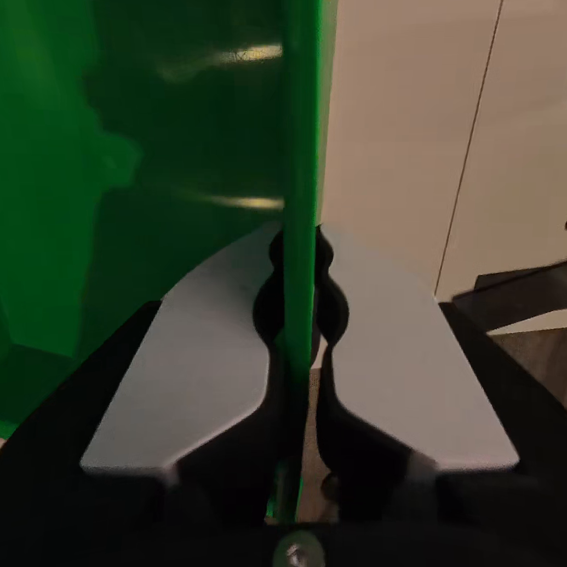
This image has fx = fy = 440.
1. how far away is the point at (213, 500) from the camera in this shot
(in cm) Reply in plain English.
Seen from the camera, the point at (213, 500) lies at a depth of 7.5cm.
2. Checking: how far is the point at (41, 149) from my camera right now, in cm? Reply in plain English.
In this image, the depth of the point at (41, 149) is roughly 18.7cm.
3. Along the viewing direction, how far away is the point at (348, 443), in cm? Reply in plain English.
Relative to the camera, the point at (348, 443) sits at a depth of 7.2cm.
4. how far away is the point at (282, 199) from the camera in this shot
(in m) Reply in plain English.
The point at (282, 199) has a depth from the camera of 0.170m.
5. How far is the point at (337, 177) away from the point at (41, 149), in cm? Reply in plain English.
The vector from the point at (337, 177) to the point at (41, 149) has a length of 28.5cm.
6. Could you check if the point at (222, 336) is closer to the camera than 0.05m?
no
